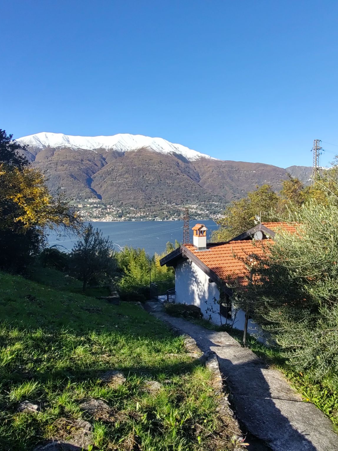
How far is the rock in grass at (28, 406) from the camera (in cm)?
346.5
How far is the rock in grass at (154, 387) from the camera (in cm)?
457.4
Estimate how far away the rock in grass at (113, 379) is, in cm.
457.4
